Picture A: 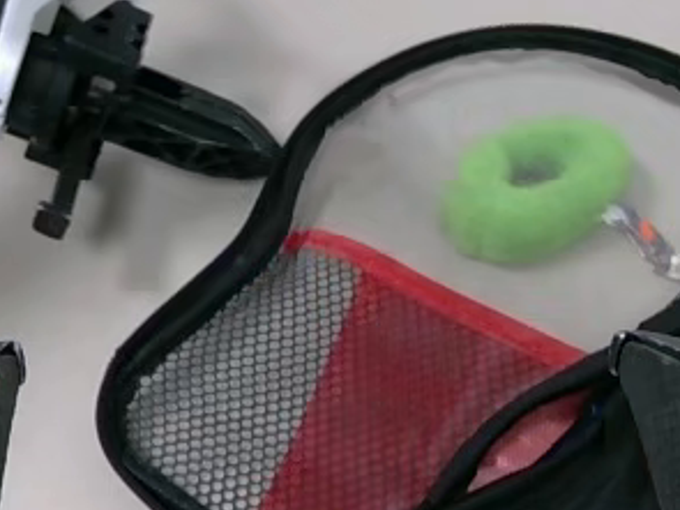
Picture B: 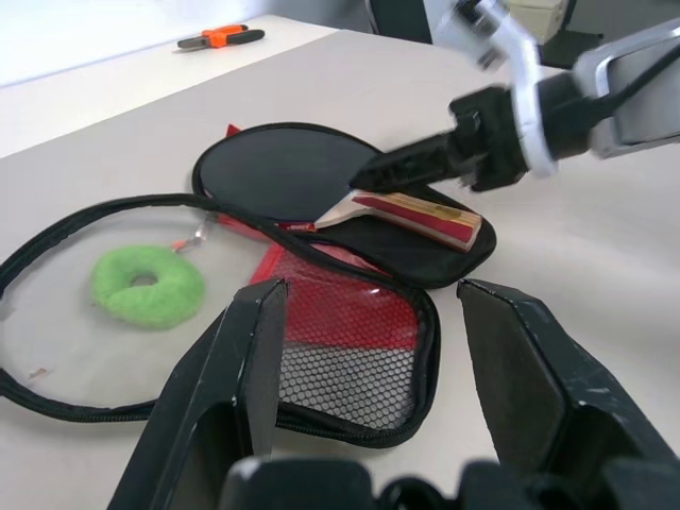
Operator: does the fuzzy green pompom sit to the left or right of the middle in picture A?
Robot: Right.
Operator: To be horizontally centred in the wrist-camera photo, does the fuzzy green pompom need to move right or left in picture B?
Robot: Right.
